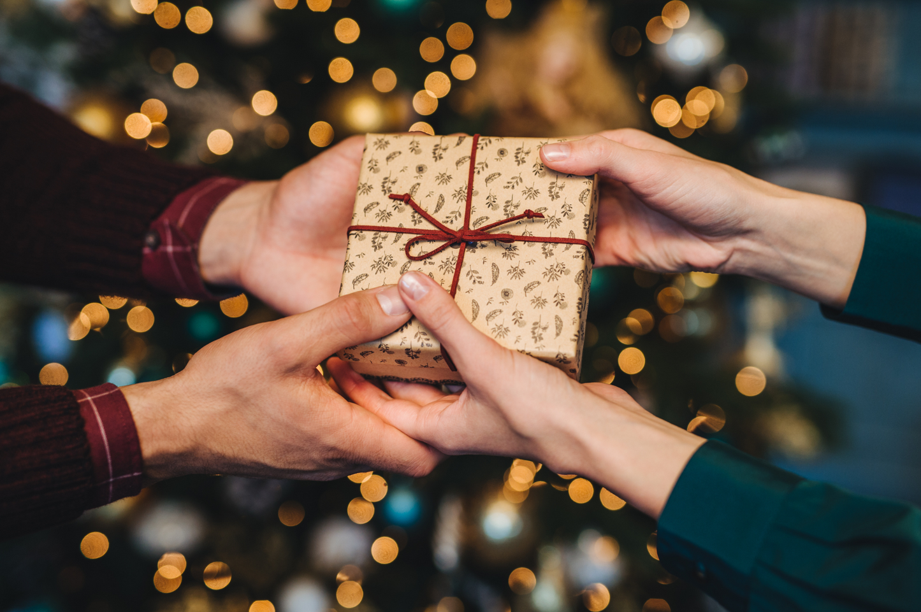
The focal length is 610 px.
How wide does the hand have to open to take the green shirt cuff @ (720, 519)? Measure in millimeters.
75 millimeters.
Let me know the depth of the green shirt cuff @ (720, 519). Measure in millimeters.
324 millimeters.
